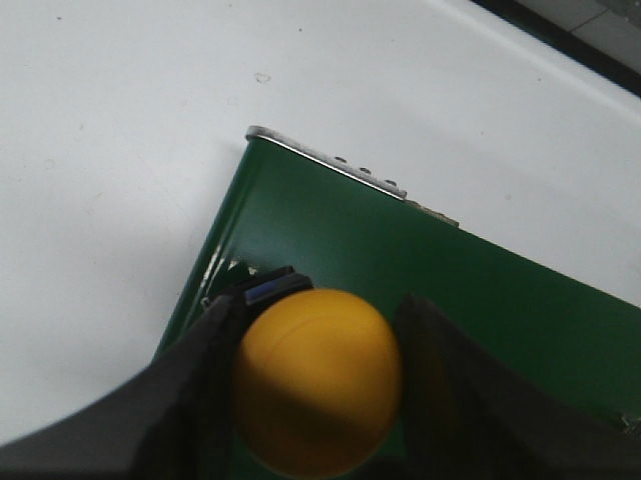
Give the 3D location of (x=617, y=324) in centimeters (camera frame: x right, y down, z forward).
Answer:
(15.9, 5.7, 26.6)

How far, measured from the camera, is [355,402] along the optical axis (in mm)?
103

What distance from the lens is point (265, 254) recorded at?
221mm

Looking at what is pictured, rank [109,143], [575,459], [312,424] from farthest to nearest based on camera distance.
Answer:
1. [109,143]
2. [312,424]
3. [575,459]

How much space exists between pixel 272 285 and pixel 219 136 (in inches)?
6.76

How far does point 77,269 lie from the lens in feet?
0.866

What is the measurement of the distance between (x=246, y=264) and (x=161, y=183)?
92mm

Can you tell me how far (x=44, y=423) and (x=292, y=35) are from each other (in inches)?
10.12

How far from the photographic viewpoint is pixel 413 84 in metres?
0.324

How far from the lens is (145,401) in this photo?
0.244 feet

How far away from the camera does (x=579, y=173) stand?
35.2cm

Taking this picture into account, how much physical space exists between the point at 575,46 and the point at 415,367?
0.339 metres

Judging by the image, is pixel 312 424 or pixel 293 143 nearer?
pixel 312 424

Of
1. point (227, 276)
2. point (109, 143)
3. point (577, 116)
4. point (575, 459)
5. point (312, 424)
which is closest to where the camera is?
point (575, 459)

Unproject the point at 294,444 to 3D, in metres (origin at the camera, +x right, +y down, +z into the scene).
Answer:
(-0.005, 0.046, 0.101)

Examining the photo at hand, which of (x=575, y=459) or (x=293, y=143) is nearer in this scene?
(x=575, y=459)

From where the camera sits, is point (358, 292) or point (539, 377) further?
point (539, 377)

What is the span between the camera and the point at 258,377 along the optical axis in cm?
10.4

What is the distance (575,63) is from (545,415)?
35.5cm

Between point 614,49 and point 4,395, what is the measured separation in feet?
1.427

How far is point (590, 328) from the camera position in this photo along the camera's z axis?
0.261m

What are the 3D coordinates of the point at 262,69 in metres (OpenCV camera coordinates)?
(-0.035, -0.090, 0.299)

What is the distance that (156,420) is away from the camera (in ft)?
0.223
